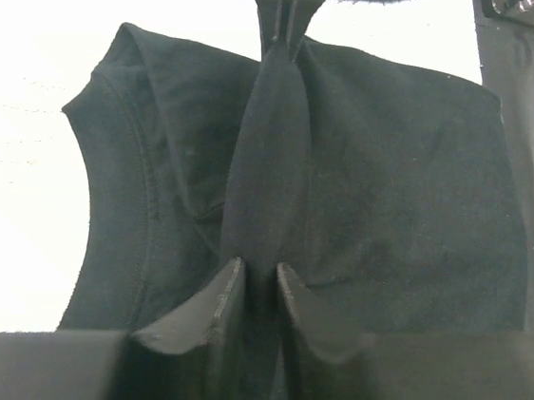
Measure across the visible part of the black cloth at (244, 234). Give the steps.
Actual span: about 21.5 cm
Endpoints: (89, 232), (524, 239)
Span in the image = sqrt((524 - 89)^2 + (239 - 232)^2) = 435 px
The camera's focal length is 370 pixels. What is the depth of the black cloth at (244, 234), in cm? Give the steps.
Depth = focal length * actual span / span in the image = 370 * 21.5 / 435 = 18.3 cm
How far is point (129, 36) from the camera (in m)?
0.185
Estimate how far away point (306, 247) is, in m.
0.164
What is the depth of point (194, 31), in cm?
20.8
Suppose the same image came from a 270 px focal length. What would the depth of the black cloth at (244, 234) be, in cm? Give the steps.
Depth = focal length * actual span / span in the image = 270 * 21.5 / 435 = 13.3 cm
